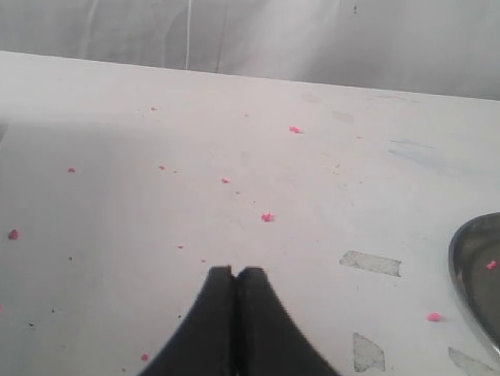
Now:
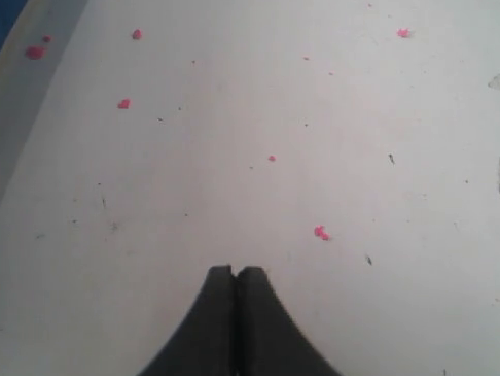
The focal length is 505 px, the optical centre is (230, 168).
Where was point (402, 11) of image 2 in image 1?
[265, 197]
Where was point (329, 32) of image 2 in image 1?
[202, 219]
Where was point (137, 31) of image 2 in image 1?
[14, 231]
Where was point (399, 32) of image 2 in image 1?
[263, 217]
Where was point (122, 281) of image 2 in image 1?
out of view
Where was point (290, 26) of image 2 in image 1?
[166, 215]
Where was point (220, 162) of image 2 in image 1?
[91, 367]
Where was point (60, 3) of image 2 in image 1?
out of view
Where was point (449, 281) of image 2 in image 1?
out of view
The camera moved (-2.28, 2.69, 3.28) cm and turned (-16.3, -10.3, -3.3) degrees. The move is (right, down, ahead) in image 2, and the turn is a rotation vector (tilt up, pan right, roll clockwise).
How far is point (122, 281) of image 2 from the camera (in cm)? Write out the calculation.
In image 1: out of view, so can't triangulate
Depth ~ 23.9 cm
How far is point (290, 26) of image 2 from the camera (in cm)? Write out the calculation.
In image 1: (166, 215)
Lens distortion: small
With the camera's turn undone = (166, 215) rotated by (16.3, 10.3, 3.3) degrees = (259, 69)
Disparity in y = 69 - 26 = 43 px
Pixels from centre = 69 - 168 = -99 px
Depth = (focal length * move down - pixels from centre * move ahead) / disparity = (505 * 2.69 - (-99) * 3.28) / 43 = (1358.45 - (-324.72)) / 43 = 1683.17 / 43 = 39.1 cm
